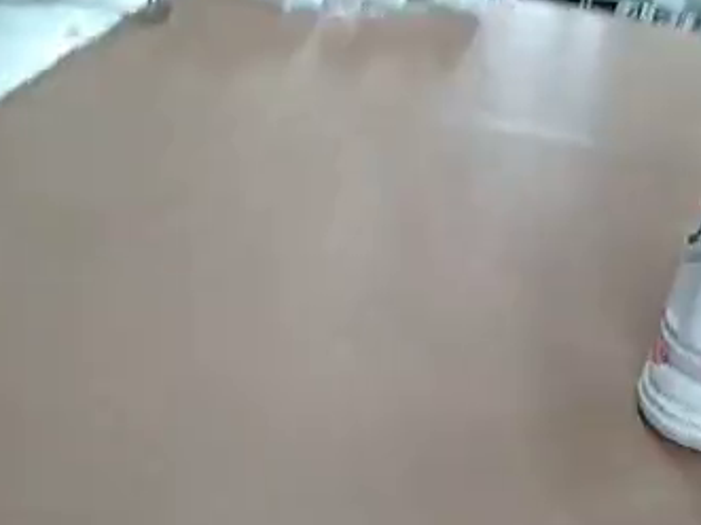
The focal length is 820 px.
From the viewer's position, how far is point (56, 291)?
1.590 ft

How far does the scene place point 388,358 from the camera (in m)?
0.454

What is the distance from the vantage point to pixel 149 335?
0.455 metres

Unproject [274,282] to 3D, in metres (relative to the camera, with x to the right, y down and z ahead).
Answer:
(-0.045, 0.013, 0.515)

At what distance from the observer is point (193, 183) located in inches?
24.92

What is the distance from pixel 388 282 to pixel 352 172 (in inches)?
7.02

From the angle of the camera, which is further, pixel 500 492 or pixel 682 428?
pixel 682 428

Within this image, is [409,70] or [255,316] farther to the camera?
[409,70]

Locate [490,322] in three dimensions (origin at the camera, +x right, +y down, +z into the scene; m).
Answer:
(0.086, 0.037, 0.498)

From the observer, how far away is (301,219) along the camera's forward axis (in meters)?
0.598

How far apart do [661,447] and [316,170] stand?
0.373 m

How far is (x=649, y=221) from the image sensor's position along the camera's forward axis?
0.663m

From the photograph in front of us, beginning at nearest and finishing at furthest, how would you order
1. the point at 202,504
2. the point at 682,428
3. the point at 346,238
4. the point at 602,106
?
the point at 202,504
the point at 682,428
the point at 346,238
the point at 602,106

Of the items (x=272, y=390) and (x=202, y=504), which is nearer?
(x=202, y=504)

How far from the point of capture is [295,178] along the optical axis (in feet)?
2.173

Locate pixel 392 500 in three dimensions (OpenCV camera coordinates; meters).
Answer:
(0.019, 0.105, 0.356)

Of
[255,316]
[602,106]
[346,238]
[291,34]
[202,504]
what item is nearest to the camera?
[202,504]

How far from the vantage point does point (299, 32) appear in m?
1.064

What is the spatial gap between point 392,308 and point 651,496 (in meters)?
0.195

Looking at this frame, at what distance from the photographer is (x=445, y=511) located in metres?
0.353

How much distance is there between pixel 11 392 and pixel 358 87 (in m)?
0.572

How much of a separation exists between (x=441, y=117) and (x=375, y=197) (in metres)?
0.228

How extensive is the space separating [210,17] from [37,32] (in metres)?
0.222
